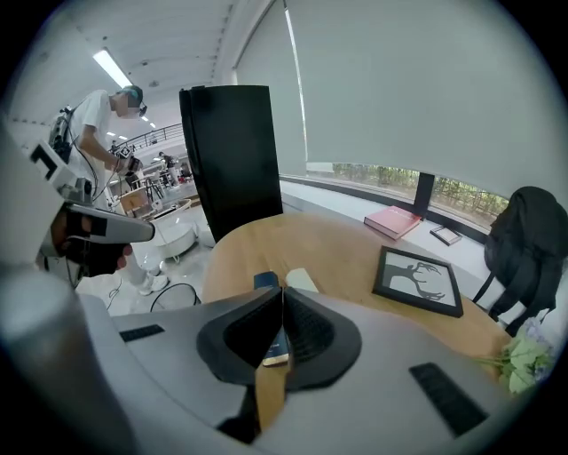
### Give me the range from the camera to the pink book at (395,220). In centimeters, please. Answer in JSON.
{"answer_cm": 49.7}

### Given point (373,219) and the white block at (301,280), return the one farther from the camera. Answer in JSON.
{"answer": "point (373,219)"}

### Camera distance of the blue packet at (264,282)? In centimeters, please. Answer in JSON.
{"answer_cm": 24.4}

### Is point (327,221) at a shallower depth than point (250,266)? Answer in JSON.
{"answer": false}

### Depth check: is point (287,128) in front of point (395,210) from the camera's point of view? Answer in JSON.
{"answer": false}

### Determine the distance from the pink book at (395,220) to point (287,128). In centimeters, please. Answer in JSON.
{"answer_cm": 116.7}

